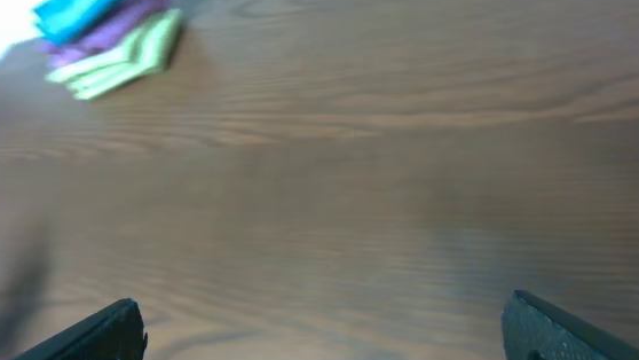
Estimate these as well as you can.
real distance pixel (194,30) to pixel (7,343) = 17.8 inches.
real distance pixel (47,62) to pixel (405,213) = 30.9 inches.
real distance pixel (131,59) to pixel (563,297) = 21.8 inches.
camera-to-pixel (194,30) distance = 22.0 inches.
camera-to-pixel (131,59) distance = 20.1 inches.
